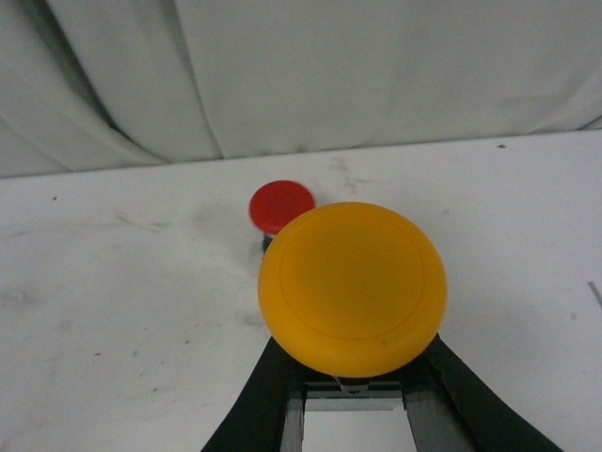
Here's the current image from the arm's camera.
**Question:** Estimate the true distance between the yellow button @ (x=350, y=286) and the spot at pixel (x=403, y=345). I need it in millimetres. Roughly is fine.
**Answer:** Best guess: 14 mm.

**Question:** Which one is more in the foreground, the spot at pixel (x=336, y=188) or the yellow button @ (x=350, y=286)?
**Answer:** That would be the yellow button @ (x=350, y=286).

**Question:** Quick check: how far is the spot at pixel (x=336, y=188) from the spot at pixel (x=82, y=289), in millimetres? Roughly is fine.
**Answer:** 209 mm

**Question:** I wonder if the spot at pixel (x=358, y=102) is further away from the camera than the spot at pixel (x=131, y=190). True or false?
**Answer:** false

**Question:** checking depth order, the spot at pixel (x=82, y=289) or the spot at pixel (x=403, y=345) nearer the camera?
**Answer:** Going with the spot at pixel (x=403, y=345).

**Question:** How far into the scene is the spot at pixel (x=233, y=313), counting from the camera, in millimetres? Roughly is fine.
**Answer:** Estimated at 256 mm.

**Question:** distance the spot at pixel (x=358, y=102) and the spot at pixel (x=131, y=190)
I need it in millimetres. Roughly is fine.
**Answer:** Estimated: 205 mm.

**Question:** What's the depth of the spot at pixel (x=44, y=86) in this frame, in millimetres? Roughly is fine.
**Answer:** It's roughly 238 mm from the lens.

